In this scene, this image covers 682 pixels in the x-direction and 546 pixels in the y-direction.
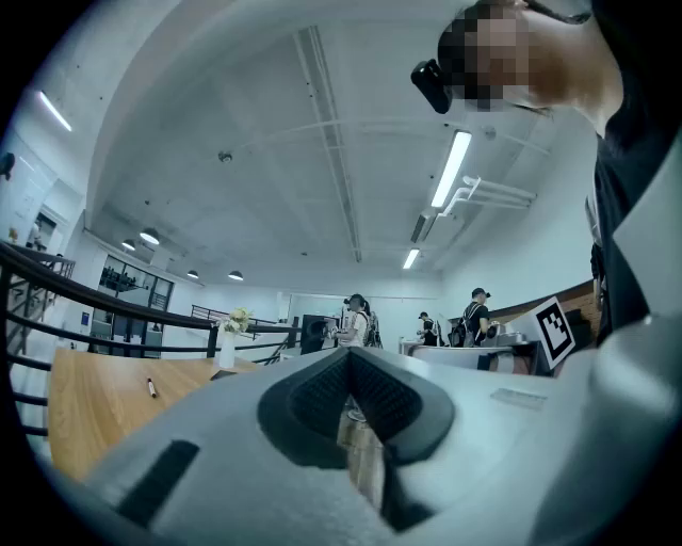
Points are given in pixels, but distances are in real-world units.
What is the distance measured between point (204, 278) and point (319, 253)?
537.7cm

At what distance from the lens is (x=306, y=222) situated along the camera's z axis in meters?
3.98

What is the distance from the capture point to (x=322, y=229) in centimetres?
425.3

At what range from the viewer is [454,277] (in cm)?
435.3

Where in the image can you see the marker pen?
(151, 387)

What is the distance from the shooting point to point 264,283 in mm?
5518

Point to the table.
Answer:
(91, 401)

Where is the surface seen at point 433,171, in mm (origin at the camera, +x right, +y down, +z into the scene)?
(1416, -1622, 2217)

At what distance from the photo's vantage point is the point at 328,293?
18.036ft

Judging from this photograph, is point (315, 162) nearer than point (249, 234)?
Yes

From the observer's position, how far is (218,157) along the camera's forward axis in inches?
58.82

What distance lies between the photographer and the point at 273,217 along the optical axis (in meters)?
3.77

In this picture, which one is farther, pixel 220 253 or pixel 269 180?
pixel 220 253

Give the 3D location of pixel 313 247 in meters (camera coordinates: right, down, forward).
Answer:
(-1.084, -0.704, 5.137)

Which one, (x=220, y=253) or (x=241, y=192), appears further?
(x=220, y=253)

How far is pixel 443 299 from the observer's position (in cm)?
492.5

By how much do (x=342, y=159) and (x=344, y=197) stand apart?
3.192 feet

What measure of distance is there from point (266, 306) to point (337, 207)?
4.25m

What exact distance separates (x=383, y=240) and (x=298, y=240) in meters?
2.52
